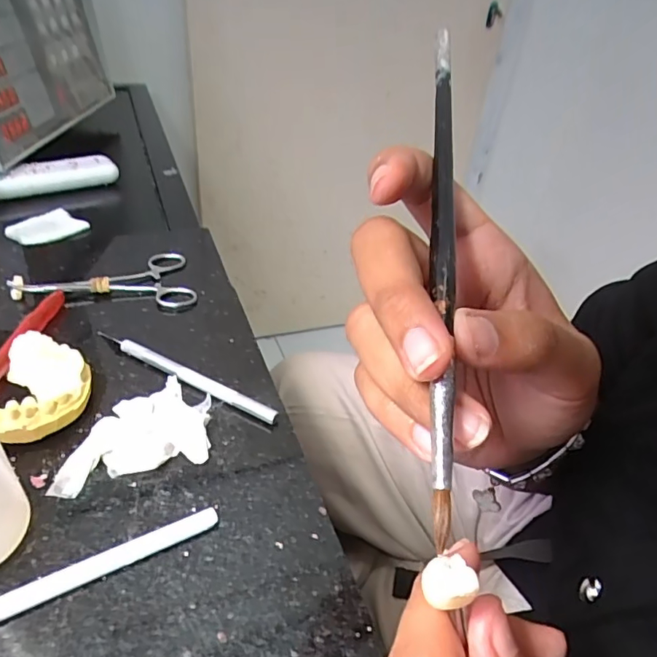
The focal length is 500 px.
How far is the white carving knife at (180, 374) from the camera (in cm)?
30.5
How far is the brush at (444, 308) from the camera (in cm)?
14.9
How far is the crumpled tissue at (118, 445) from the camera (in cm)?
26.7
